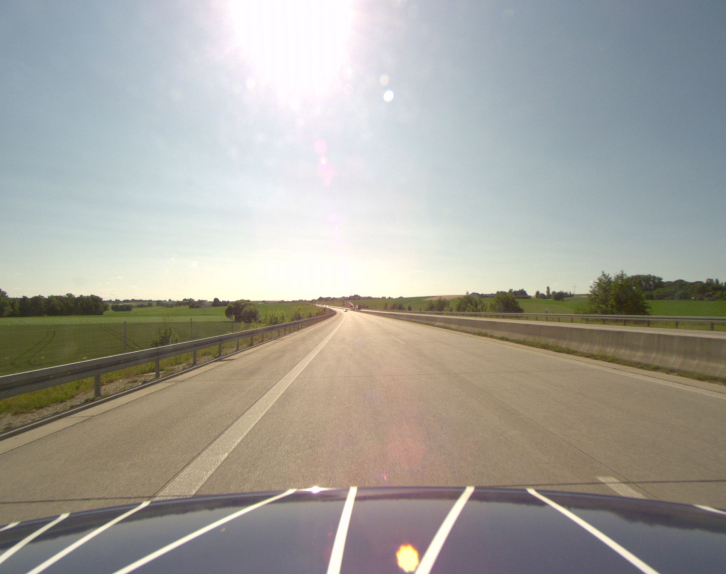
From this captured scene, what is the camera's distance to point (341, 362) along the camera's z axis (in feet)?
35.0

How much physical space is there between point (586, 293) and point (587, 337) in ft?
97.9

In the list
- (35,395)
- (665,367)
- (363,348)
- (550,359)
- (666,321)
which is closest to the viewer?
(35,395)

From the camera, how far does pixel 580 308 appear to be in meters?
35.9

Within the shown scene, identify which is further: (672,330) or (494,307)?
(494,307)

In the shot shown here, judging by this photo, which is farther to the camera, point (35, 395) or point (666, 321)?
point (666, 321)

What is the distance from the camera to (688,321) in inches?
811

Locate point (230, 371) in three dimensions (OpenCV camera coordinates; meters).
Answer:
(-3.82, 2.44, 9.64)

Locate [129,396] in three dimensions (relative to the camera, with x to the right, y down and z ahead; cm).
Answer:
(-484, 227, 684)

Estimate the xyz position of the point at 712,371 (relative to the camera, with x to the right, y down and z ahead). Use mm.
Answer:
(6710, 1649, 6715)

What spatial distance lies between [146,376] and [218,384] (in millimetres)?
2730

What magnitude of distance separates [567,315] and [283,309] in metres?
36.0

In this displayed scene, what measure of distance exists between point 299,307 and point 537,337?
59229 mm

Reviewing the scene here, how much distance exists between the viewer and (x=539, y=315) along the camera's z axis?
121 ft

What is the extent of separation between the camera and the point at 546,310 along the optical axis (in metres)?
35.5

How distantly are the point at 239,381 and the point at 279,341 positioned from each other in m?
10.7

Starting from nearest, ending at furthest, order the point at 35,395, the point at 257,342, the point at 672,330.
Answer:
the point at 35,395, the point at 257,342, the point at 672,330

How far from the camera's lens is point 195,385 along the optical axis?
7.95 meters

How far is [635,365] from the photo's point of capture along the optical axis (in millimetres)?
8418

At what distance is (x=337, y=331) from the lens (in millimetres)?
26389

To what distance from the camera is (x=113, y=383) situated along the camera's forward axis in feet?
26.3

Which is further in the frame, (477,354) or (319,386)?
(477,354)

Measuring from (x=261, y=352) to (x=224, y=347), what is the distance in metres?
1.85
